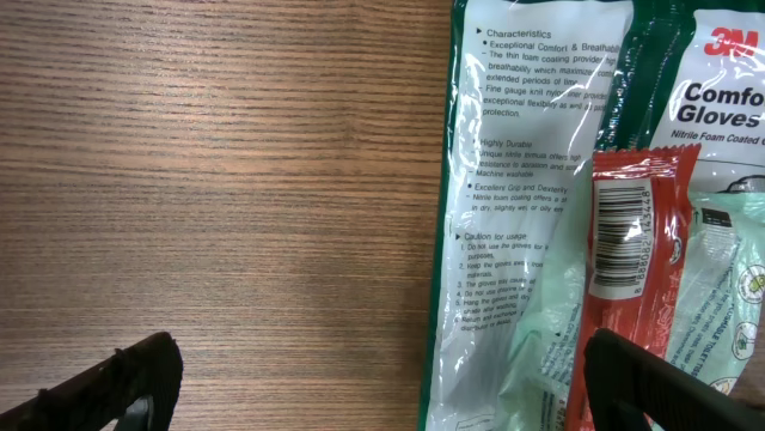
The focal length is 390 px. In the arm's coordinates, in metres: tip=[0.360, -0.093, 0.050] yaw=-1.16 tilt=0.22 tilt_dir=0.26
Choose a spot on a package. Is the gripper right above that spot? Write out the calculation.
Package: at (534, 48)
Going straight down, the gripper lands at: (376, 265)
Error right in the picture: about 0.049 m
Error up in the picture: about 0.079 m
Picture right, in the arm's axes = (cos(yaw), sin(yaw)) = (cos(-1.16), sin(-1.16)) = (0.399, -0.917)
Picture up, in the arm's axes = (-sin(yaw), cos(yaw)) = (0.917, 0.399)
Move = error right * picture right + error up * picture up = 0.049 * (0.399, -0.917) + 0.079 * (0.917, 0.399) = (0.092, -0.013) m
New position = tip + move = (0.360, -0.093) + (0.092, -0.013) = (0.452, -0.106) m
Length of the move = sqrt(0.092^2 + (-0.013)^2) = 0.093 m
Lined up (within 0.02 m)? 0.093 >= 0.02, so no
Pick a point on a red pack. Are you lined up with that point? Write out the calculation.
Red pack: at (641, 204)
Going straight down, the gripper lands at: (376, 265)
Error right in the picture: about 0.066 m
Error up in the picture: about 0.037 m
Picture right, in the arm's axes = (cos(yaw), sin(yaw)) = (cos(-1.16), sin(-1.16)) = (0.399, -0.917)
Picture up, in the arm's axes = (-sin(yaw), cos(yaw)) = (0.917, 0.399)
Move = error right * picture right + error up * picture up = 0.066 * (0.399, -0.917) + 0.037 * (0.917, 0.399) = (0.060, -0.046) m
New position = tip + move = (0.360, -0.093) + (0.060, -0.046) = (0.420, -0.139) m
Length of the move = sqrt(0.060^2 + (-0.046)^2) = 0.076 m
Lined up (within 0.02 m)? 0.076 >= 0.02, so no
